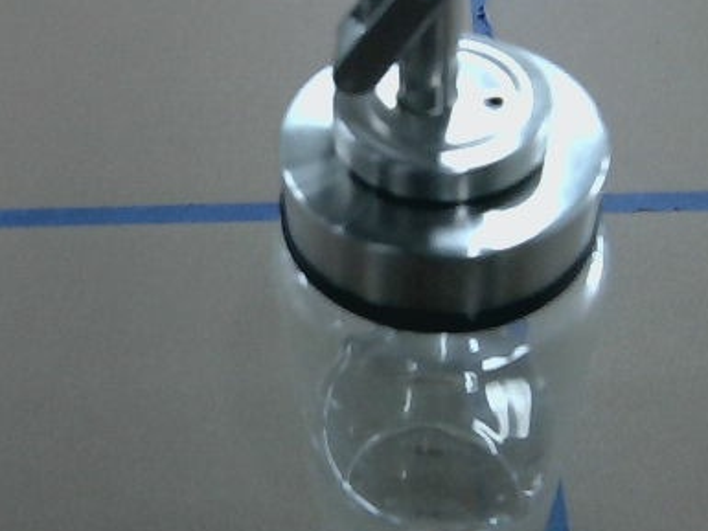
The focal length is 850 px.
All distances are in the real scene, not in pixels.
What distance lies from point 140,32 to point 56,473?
23.7 centimetres

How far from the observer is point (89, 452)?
0.281m

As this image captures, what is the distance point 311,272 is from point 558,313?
0.039 m

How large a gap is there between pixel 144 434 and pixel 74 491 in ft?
0.091

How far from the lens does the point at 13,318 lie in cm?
31.7

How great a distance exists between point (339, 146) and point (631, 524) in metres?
0.187

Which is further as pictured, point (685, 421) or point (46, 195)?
point (46, 195)

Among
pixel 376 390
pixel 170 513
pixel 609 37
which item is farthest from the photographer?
pixel 609 37

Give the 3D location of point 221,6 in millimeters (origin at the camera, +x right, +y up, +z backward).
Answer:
(-69, 135, -436)

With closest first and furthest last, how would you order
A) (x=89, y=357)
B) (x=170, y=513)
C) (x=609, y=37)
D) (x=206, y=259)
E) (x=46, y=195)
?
1. (x=170, y=513)
2. (x=89, y=357)
3. (x=206, y=259)
4. (x=46, y=195)
5. (x=609, y=37)

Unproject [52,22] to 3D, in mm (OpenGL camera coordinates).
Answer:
(-156, 126, -433)

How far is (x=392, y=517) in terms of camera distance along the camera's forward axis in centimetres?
17.8

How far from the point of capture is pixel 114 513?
0.879ft

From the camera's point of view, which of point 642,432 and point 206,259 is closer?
point 642,432

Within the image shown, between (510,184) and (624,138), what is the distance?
263 mm

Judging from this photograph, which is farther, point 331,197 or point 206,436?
point 206,436

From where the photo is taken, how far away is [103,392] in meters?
0.296

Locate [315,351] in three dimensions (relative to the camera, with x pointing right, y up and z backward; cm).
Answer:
(-0.7, -1.5, -14.7)

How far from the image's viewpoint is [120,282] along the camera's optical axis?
1.069ft

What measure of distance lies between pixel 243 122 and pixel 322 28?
75 millimetres

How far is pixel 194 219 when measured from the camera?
345 millimetres

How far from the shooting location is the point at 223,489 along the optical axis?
0.272m

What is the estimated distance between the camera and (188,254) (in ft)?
1.092
